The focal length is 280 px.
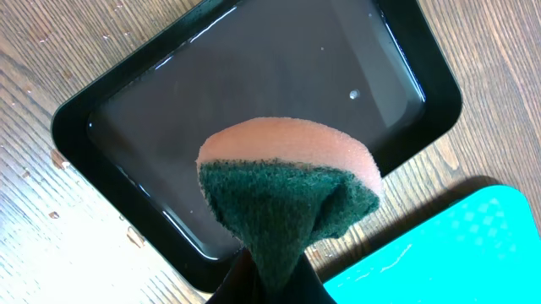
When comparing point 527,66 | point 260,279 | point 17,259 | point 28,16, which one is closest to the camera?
point 260,279

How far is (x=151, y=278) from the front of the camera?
0.857ft

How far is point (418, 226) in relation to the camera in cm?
28.5

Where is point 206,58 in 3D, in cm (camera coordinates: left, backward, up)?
(5.2, -22.3, 7.7)

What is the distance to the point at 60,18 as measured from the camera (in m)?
0.21

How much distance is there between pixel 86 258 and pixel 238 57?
226 mm

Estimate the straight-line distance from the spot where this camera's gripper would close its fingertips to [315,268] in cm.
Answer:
21.4

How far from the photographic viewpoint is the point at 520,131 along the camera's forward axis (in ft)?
0.94

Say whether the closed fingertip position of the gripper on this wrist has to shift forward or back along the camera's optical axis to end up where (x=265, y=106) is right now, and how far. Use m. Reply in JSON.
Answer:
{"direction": "forward", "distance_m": 0.143}

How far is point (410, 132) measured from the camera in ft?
0.83

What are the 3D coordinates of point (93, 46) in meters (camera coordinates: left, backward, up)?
(0.140, -0.214, 0.083)

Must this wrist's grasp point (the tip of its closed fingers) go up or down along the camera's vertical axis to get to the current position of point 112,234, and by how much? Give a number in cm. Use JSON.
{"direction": "down", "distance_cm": 4.0}

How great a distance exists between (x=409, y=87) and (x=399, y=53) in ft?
0.10

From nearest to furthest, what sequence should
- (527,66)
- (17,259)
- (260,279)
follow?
1. (260,279)
2. (17,259)
3. (527,66)

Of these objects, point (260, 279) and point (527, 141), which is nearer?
point (260, 279)

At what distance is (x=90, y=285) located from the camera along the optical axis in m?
0.25

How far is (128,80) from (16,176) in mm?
125

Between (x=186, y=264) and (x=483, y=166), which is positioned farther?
(x=483, y=166)

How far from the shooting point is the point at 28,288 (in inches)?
9.69

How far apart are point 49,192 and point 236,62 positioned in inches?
7.61

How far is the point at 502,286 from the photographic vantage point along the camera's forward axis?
322mm

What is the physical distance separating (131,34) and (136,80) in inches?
1.45

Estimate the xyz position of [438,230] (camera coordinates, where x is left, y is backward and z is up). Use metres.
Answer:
(-0.180, -0.293, -0.084)

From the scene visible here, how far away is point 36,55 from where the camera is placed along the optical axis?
210 mm

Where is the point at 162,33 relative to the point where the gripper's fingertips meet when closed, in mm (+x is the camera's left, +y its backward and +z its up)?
(72, -88, 114)

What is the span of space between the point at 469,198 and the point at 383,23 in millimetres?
199
